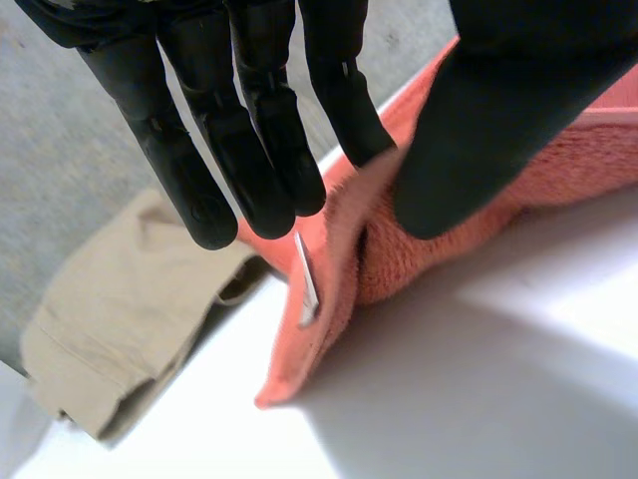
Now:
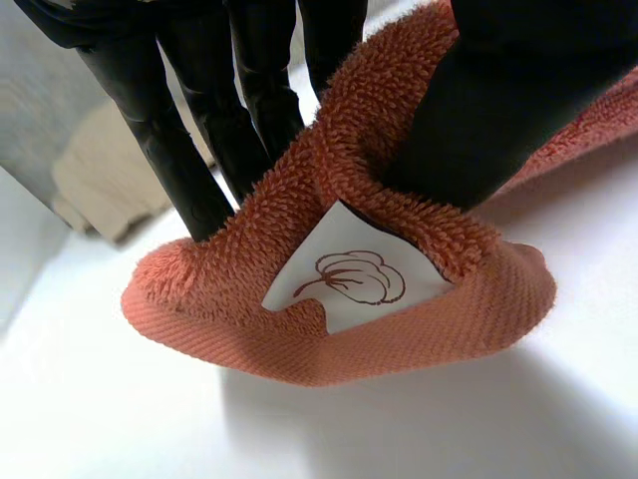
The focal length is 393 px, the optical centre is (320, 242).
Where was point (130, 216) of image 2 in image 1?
[123, 390]
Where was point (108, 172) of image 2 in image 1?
[91, 326]
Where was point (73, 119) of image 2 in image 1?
[59, 264]
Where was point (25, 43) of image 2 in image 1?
[1, 189]
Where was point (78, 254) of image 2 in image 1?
[54, 457]
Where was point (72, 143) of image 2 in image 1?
[46, 294]
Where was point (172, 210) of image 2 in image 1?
[185, 367]
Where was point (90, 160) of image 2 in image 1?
[67, 313]
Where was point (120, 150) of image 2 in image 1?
[106, 293]
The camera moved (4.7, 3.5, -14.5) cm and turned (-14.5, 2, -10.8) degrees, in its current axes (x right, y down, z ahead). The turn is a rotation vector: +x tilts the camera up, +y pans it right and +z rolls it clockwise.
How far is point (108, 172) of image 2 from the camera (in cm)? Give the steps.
Same point in image 1: (91, 326)
Lens distortion: small
With the camera's turn undone = (91, 326) rotated by (14.5, -2, 10.8) degrees = (72, 180)
Disparity in x = 72 − 108 = -36 px
Pixels from centre = 72 − 320 = -248 px
Depth = (focal length × move right − pixels from centre × move ahead) ÷ disparity = (393 × 4.7 − (-248) × (-14.5)) ÷ (-36) = (1847.1 − 3596) ÷ (-36) = -1748.9 ÷ (-36) = 48.6 cm
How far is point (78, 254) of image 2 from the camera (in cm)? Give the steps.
Same point in image 1: (54, 457)
Lens distortion: small
With the camera's turn undone = (54, 457) rotated by (14.5, -2, 10.8) degrees = (32, 296)
Disparity in x = 32 − 78 = -46 px
Pixels from centre = 32 − 320 = -288 px
Depth = (focal length × move right − pixels from centre × move ahead) ÷ disparity = (393 × 4.7 − (-288) × (-14.5)) ÷ (-46) = (1847.1 − 4176) ÷ (-46) = -2328.9 ÷ (-46) = 50.6 cm
